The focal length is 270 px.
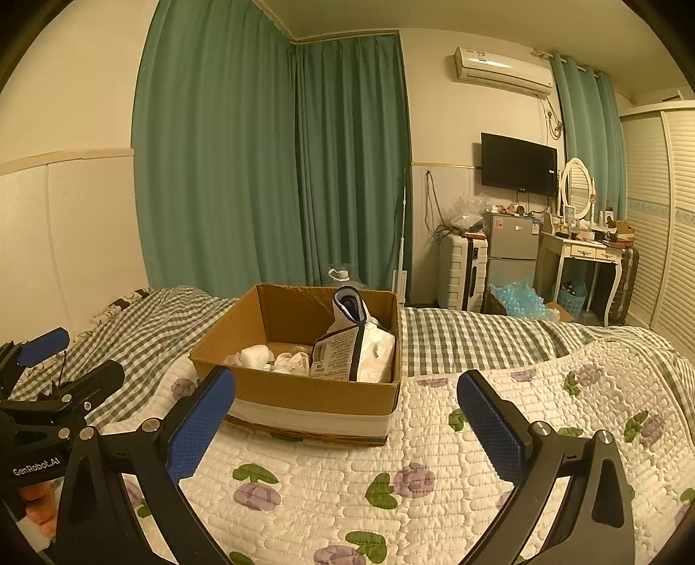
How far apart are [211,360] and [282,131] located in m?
1.90

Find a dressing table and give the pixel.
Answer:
[582,257]

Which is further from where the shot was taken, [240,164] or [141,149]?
[240,164]

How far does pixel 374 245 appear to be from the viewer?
2.15m

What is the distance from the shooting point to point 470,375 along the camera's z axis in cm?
9.2

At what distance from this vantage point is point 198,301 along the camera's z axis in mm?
611

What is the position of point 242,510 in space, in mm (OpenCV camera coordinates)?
(-106, 220, 186)

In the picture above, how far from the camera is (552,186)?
5.124ft

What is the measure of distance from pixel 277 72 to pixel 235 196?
1.13 m

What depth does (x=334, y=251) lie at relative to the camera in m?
2.22

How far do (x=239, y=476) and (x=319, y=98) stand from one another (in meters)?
2.41

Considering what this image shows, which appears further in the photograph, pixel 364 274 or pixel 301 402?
pixel 364 274

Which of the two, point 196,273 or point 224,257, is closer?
point 196,273

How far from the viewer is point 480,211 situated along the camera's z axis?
1.67 meters

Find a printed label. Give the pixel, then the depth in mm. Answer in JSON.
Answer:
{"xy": [337, 354], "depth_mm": 286}

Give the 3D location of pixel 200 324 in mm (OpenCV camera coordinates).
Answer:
(-294, 65, 479)

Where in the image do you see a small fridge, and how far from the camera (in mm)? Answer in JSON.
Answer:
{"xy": [513, 252], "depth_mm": 1538}

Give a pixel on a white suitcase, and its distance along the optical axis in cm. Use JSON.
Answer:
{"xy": [461, 270], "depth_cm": 163.8}

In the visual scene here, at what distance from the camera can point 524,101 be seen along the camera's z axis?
1413mm

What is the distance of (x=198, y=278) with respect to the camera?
1.06m

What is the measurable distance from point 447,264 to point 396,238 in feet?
1.69
